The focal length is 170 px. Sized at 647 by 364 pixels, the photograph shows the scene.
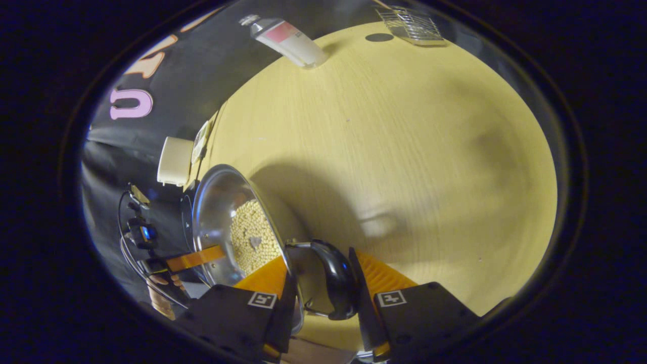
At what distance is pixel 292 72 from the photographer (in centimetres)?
24.9

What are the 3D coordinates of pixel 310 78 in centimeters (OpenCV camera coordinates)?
(-2.4, -21.0, 22.0)

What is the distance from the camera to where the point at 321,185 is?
18.5 centimetres

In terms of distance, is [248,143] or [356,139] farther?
[248,143]

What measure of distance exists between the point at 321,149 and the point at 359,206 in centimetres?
8.8

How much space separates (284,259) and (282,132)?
20.3cm

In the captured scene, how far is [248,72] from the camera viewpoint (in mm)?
333

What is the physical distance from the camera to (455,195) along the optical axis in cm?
11.0

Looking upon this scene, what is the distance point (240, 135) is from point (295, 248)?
31.3 cm

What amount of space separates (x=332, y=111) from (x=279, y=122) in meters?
0.10

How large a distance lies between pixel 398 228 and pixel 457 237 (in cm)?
6.1

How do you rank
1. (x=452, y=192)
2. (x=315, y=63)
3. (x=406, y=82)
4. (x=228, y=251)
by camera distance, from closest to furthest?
(x=452, y=192), (x=406, y=82), (x=315, y=63), (x=228, y=251)

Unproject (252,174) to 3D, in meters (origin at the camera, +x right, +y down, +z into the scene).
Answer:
(-0.125, -0.023, 0.263)

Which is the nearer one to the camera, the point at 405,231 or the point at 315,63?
the point at 405,231

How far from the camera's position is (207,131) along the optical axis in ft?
1.49

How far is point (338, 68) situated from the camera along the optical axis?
190mm

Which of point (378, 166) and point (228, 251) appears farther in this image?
point (228, 251)

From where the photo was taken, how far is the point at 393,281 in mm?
76

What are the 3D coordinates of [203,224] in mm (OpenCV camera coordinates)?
(-228, 82, 236)

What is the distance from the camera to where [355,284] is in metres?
0.08

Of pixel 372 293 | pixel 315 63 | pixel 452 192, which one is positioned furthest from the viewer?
pixel 315 63

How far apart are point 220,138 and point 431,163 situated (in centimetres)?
49.5

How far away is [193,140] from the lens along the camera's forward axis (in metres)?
0.59
